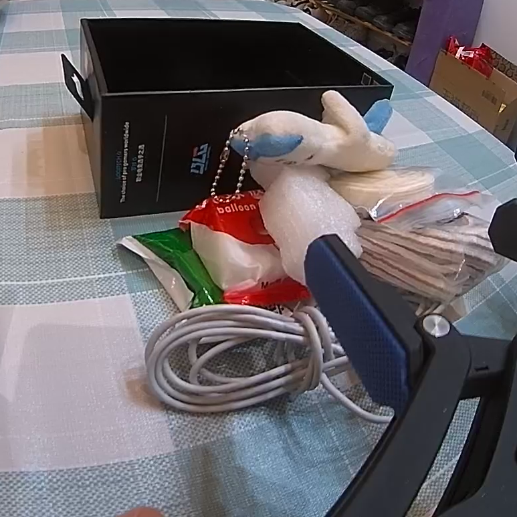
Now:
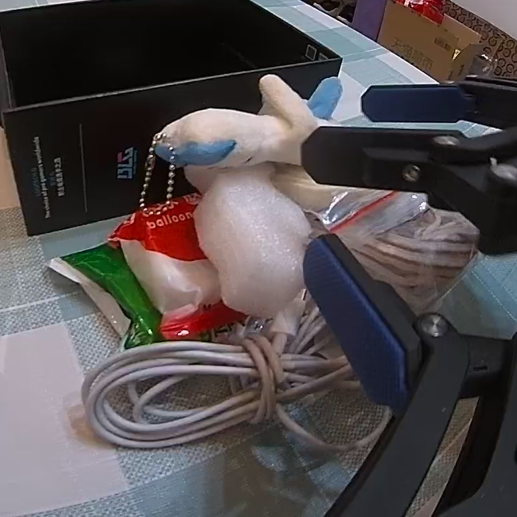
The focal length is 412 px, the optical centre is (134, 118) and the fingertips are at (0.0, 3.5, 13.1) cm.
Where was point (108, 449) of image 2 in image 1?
[159, 411]
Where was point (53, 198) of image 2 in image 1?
[130, 183]
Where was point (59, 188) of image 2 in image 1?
[138, 174]
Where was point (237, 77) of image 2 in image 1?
[304, 91]
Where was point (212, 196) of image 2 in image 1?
[277, 185]
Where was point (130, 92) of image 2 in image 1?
[214, 92]
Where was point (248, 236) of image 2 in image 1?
[309, 215]
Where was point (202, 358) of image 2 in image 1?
[260, 322]
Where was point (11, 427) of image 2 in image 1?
[67, 384]
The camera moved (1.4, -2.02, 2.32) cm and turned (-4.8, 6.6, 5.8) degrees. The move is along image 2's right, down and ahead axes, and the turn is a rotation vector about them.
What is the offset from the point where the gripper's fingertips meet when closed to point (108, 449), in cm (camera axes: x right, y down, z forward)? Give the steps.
Same point in image 1: (159, 411)
Lens distortion: too large to triangulate
Estimated depth: about 11.1 cm
Right of the camera: about -0.9 cm
Down from the camera: about 11.8 cm
From the fingertips = (right, down, depth) - fingertips = (-0.9, 11.8, 11.1) - (0.0, 3.5, 13.1) = (-0.9, 8.3, -2.0) cm
Would the fingertips close on that exact spot? no
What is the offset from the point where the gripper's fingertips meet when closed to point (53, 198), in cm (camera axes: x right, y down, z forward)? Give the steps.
Same point in image 1: (130, 183)
Lens distortion: small
With the camera's turn undone = (130, 183) rotated by (4.8, -6.6, -5.8) degrees = (87, 151)
Disparity in y = 151 - 198 = -47 px
Pixels from centre = 151 - 118 = 33 px
Depth = (focal length * move down - pixels from centre * move ahead) / disparity = (412 * (-2.02) - 33 * 2.32) / (-47) = (-832.24 - 76.56) / (-47) = -908.8 / (-47) = 19.3 cm
Right of the camera = (x - centre x) * depth / focal length = (53 - 134) * 19.3 / 412 = -3.8 cm
Down from the camera = (y - centre y) * depth / focal length = (198 - 118) * 19.3 / 412 = 3.7 cm
From the fingertips = (right, down, depth) - fingertips = (-3.8, 3.7, 19.3) - (0.0, 3.5, 13.1) = (-3.8, 0.2, 6.2) cm
Would the fingertips close on that exact spot? no
